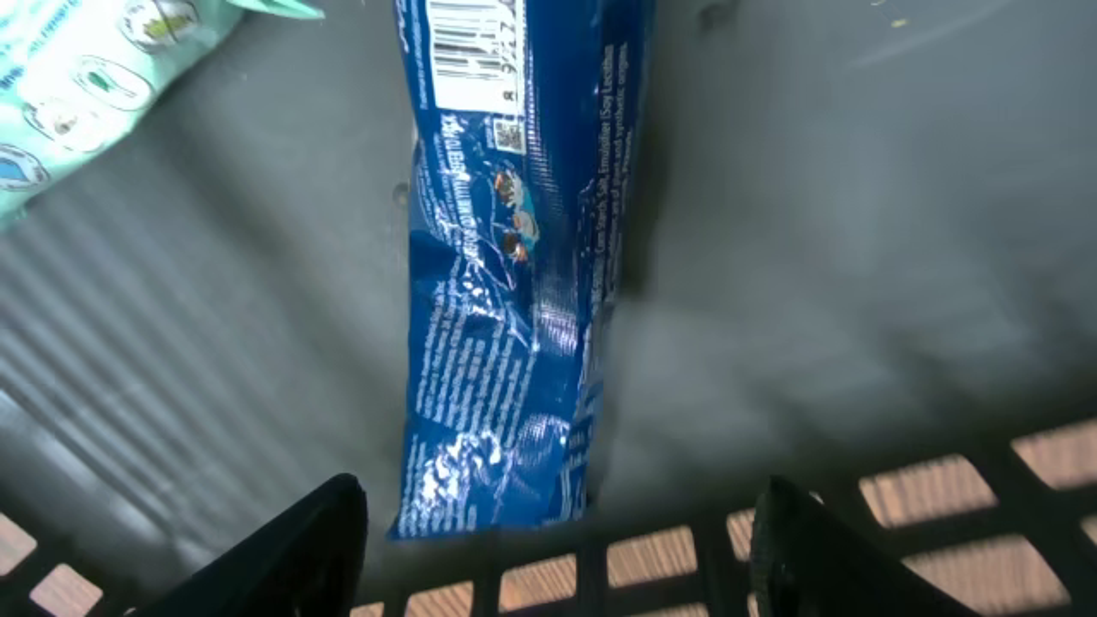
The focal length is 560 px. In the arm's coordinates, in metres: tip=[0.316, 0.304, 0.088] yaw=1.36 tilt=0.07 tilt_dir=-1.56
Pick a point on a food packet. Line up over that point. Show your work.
Food packet: pixel (93, 52)
Going straight down, the gripper lands at: (558, 382)
Error right in the image ≈ -0.084 m
Error up in the image ≈ 0.069 m
Image right, in the arm's axes = (cos(yaw), sin(yaw)) = (cos(1.36), sin(1.36)) = (0.209, 0.978)
Image up, in the arm's axes = (-sin(yaw), cos(yaw)) = (-0.978, 0.209)
Move = error right × image right + error up × image up = -0.084 × (0.209, 0.978) + 0.069 × (-0.978, 0.209) = (-0.085, -0.068) m
Goal = tip + move = (0.316, 0.304) + (-0.085, -0.068) = (0.231, 0.236) m
Distance to move = √((-0.085)² + (-0.068)²) = 0.109 m
Already lined up (within 0.02 m)? 0.109 ≥ 0.02, so no
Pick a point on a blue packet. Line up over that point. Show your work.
Blue packet: pixel (527, 67)
Going straight down, the gripper lands at: (558, 382)
Error right in the image ≈ -0.006 m
Error up in the image ≈ 0.068 m
Image right, in the arm's axes = (cos(yaw), sin(yaw)) = (cos(1.36), sin(1.36)) = (0.209, 0.978)
Image up, in the arm's axes = (-sin(yaw), cos(yaw)) = (-0.978, 0.209)
Move = error right × image right + error up × image up = -0.006 × (0.209, 0.978) + 0.068 × (-0.978, 0.209) = (-0.068, 0.008) m
Goal = tip + move = (0.316, 0.304) + (-0.068, 0.008) = (0.248, 0.312) m
Distance to move = √((-0.068)² + 0.008²) = 0.068 m
Already lined up (within 0.02 m)? 0.068 ≥ 0.02, so no
